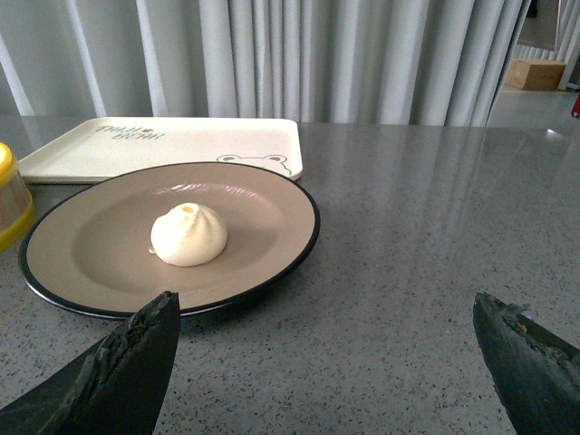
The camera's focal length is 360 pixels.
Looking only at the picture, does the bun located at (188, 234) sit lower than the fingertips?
No.
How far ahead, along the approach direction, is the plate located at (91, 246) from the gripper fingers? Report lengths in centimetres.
Roughly 16.3 centimetres.
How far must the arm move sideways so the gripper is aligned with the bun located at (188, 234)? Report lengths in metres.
0.083 metres to the left, more or less.
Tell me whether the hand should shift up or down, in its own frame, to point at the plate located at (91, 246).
Move down.
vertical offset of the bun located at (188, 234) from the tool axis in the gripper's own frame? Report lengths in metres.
The gripper should go 0.071 metres down.
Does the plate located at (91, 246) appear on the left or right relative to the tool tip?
That's left.
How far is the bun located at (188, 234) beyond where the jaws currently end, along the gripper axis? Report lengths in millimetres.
It's 149 millimetres.
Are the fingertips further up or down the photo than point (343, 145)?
The fingertips are further down in the photo.
